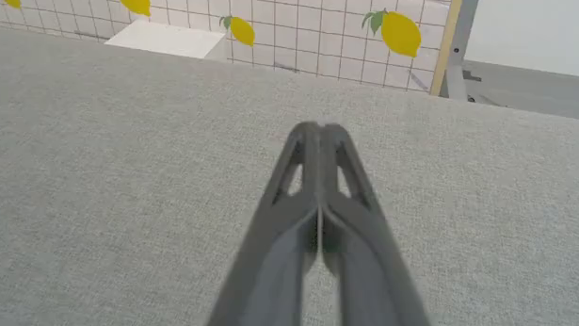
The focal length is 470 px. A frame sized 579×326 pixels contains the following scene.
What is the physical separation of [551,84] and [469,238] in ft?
3.103

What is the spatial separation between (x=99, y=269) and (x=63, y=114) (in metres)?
0.168

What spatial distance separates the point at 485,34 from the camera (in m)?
1.026

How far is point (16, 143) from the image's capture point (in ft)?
1.151

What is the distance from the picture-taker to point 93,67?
44.6 cm

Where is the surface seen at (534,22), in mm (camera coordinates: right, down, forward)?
(543, -308, 978)

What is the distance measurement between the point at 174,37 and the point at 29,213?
75.8 centimetres

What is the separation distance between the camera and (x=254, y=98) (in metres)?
0.414

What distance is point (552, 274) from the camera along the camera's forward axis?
278 mm

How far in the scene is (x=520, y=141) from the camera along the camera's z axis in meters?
0.383

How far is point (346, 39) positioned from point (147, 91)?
60.3 cm

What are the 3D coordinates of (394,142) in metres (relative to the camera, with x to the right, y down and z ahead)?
(0.084, -0.016, 0.369)

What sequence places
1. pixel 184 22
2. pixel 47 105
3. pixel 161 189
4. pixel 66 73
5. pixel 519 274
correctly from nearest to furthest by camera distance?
pixel 519 274
pixel 161 189
pixel 47 105
pixel 66 73
pixel 184 22

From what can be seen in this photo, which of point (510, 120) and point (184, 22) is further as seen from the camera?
point (184, 22)

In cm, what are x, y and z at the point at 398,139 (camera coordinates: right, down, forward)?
(8.8, -1.9, 37.4)

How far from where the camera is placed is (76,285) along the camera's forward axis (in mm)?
264

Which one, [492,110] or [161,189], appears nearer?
[161,189]

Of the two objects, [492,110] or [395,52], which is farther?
[395,52]

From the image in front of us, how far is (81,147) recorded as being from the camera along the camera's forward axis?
1.145 feet

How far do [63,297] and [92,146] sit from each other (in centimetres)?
12.6

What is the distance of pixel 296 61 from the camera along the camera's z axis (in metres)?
0.989

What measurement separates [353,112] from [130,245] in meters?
0.211

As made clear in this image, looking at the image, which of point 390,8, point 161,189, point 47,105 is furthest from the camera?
point 390,8
